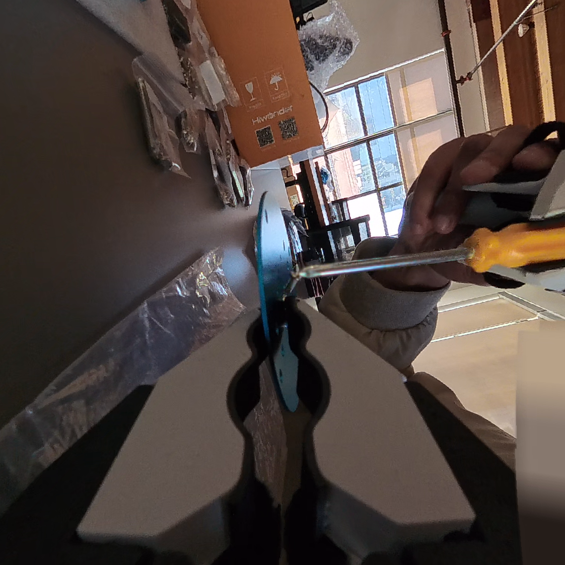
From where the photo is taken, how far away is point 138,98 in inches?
8.99

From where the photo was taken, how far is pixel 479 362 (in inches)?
151.11

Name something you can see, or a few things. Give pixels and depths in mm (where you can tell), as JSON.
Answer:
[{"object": "orange-handled screwdriver", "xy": [534, 245], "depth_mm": 168}, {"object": "blue disc", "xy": [274, 248]}]

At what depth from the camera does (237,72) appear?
0.421 metres

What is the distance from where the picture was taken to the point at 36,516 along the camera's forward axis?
0.201 feet

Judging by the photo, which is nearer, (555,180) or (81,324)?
(81,324)

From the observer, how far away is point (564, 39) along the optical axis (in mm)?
4307

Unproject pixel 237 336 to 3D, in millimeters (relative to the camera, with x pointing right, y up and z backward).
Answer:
(-12, -16, -112)

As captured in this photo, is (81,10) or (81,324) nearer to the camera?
(81,324)

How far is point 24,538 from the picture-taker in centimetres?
5.8

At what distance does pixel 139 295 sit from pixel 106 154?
2.33 inches

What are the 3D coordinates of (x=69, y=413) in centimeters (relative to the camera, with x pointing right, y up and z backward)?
(-6.1, -3.8, -11.1)

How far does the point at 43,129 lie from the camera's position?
5.63 inches

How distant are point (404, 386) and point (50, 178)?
12.7 cm

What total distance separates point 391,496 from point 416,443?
0.047ft

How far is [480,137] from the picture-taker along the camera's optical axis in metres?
0.263

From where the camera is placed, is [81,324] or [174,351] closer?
[81,324]

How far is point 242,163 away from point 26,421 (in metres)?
0.352
